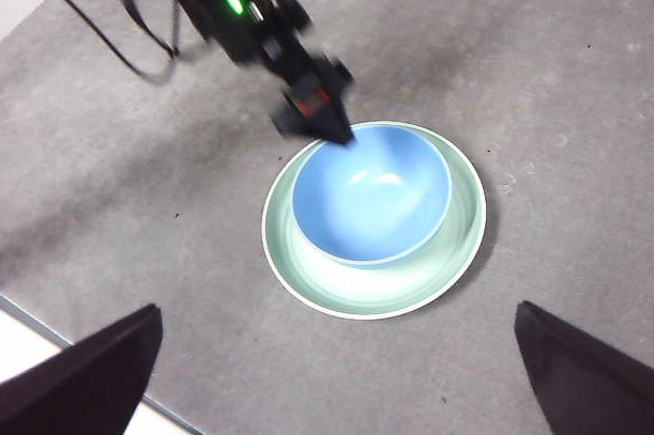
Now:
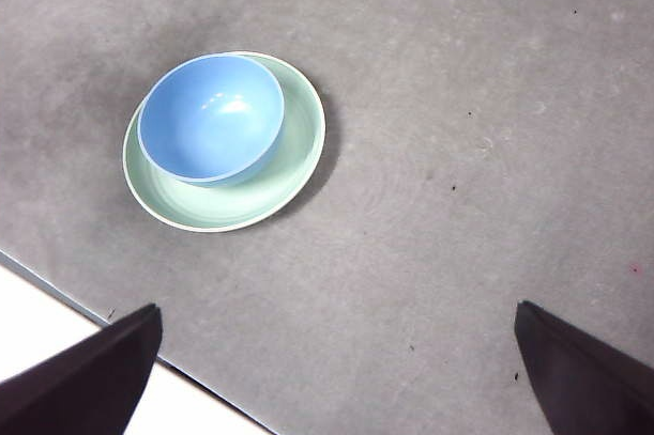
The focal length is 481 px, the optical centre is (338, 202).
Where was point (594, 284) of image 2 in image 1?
[641, 321]
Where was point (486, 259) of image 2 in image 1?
[518, 299]
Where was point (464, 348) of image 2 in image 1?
[501, 399]
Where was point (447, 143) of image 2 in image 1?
[468, 182]
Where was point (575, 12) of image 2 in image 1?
[589, 46]
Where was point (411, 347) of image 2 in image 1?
[443, 399]
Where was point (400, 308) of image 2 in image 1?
[429, 356]
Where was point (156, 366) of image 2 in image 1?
[174, 427]
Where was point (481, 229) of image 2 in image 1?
[510, 267]
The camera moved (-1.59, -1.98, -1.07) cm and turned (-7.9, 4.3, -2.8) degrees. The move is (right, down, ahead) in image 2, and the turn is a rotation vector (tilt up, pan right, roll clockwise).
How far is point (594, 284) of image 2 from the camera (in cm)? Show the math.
Match in image 1: (641, 321)
Lens distortion: small
Corrected for the turn = (641, 321) rotated by (7.9, -4.3, 2.8) degrees = (582, 262)
Shift in y = 262 - 284 = -22 px
Pixels from centre = 262 - 202 = 60 px
Depth = (focal length × move down - pixels from centre × move ahead) / shift = (481 × (-1.98) - 60 × (-1.07)) / (-22) = (-952.38 - (-64.2)) / (-22) = -888.18 / (-22) = 40.4 cm
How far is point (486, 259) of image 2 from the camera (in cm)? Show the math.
Match in image 1: (518, 299)
Lens distortion: small
Corrected for the turn = (518, 299) rotated by (7.9, -4.3, 2.8) degrees = (472, 237)
Shift in y = 237 - 259 = -22 px
Pixels from centre = 237 - 202 = 35 px
Depth = (focal length × move down - pixels from centre × move ahead) / shift = (481 × (-1.98) - 35 × (-1.07)) / (-22) = (-952.38 - (-37.45)) / (-22) = -914.93 / (-22) = 41.6 cm
